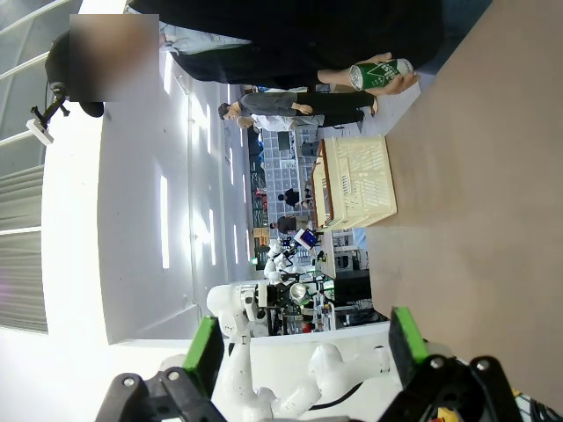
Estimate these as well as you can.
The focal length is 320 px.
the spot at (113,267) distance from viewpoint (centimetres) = 223.9
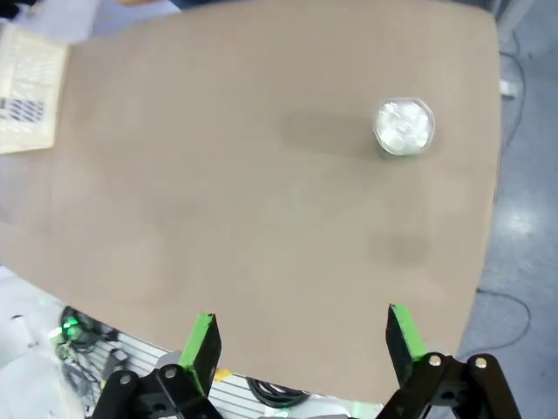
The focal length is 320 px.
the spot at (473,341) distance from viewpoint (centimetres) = 114.9
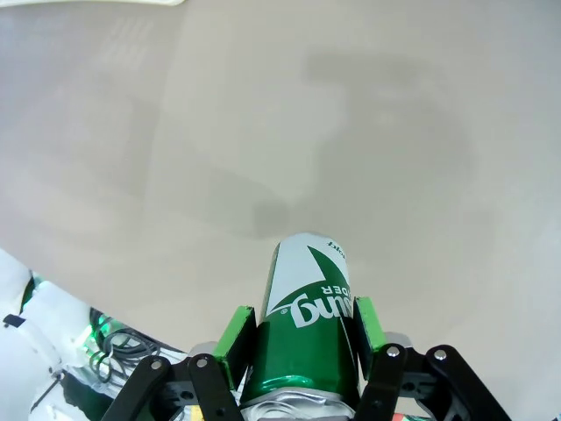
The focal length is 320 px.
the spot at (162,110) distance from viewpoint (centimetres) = 23.1
